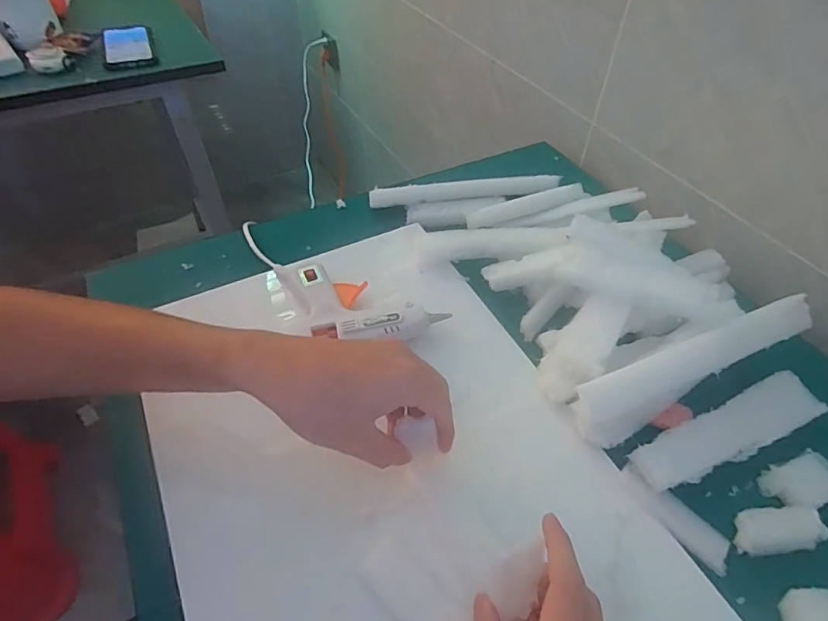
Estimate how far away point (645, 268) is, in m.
0.419
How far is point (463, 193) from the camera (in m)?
0.587
